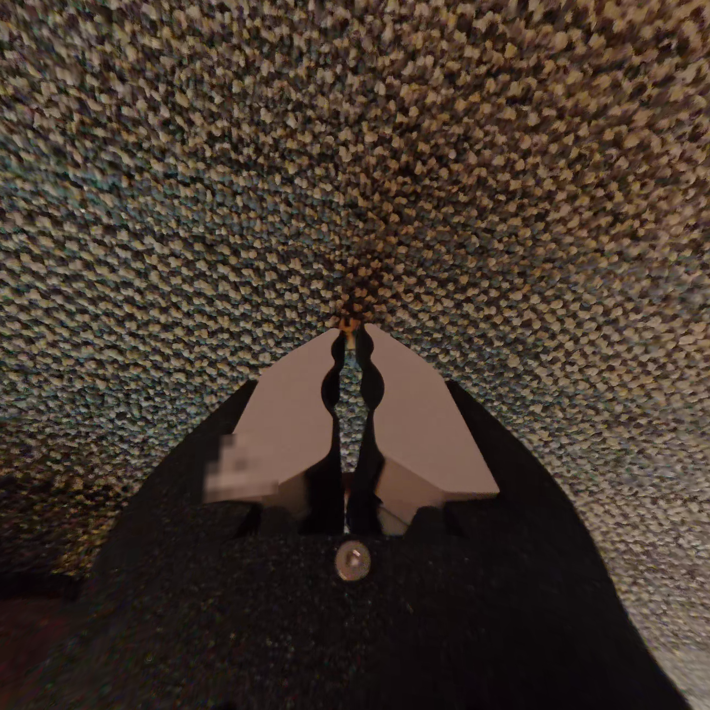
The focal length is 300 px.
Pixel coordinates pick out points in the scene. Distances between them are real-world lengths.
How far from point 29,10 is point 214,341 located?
0.125m

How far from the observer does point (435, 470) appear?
2.68 inches

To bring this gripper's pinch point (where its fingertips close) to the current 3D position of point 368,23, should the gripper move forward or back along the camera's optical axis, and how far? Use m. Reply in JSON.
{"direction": "back", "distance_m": 0.039}

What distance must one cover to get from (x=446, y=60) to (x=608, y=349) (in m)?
0.146

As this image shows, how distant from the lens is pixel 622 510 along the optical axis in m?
0.188

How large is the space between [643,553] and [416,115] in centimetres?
29.7

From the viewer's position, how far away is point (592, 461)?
0.174 metres

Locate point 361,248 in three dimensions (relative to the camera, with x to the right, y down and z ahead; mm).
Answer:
(3, -47, 131)

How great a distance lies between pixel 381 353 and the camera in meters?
0.107

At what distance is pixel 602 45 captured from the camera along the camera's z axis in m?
0.108

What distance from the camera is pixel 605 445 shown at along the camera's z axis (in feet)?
0.558

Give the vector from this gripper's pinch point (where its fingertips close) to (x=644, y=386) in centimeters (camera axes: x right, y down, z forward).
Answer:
(15.5, 2.7, 1.4)

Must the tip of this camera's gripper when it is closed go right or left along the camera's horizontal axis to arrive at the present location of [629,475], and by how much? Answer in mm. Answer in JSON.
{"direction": "right", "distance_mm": 166}

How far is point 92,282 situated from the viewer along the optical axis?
13.2cm

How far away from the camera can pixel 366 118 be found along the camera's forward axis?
0.375 feet

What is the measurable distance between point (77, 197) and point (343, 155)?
108 millimetres

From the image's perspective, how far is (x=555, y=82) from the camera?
11.2cm

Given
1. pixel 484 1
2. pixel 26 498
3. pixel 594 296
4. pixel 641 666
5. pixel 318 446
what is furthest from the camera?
pixel 26 498

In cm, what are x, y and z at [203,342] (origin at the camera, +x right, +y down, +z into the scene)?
(-7.3, -0.6, 14.3)

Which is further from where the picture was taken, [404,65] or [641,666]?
[404,65]

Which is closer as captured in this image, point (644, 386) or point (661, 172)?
point (661, 172)

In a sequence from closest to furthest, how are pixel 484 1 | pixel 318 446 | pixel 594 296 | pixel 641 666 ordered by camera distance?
pixel 641 666 → pixel 318 446 → pixel 484 1 → pixel 594 296

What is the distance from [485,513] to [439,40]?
0.151 metres

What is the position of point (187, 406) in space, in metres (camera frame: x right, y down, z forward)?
(-0.087, 0.027, 0.154)

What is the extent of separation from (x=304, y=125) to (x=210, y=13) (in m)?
0.044

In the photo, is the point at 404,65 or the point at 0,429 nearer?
the point at 404,65

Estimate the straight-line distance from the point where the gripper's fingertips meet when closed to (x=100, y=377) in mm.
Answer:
126
